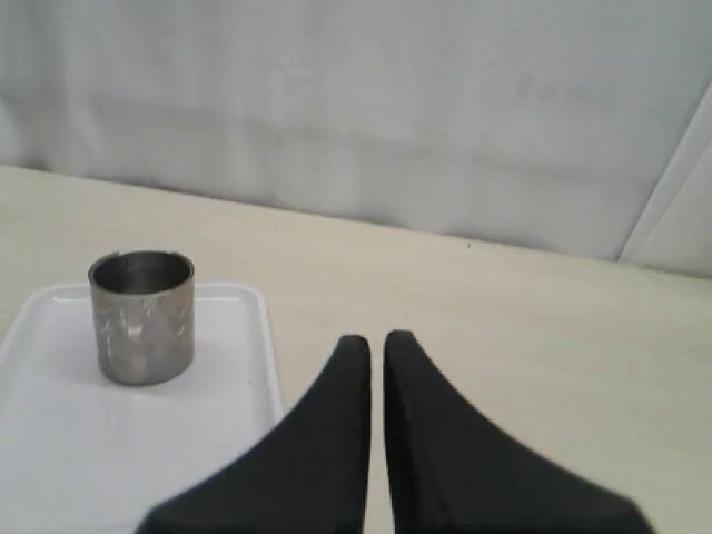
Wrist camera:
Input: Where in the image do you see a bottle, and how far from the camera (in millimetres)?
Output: I can't find the bottle in this picture.
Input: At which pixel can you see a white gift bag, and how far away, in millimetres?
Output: There isn't a white gift bag in this view.
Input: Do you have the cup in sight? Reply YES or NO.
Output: YES
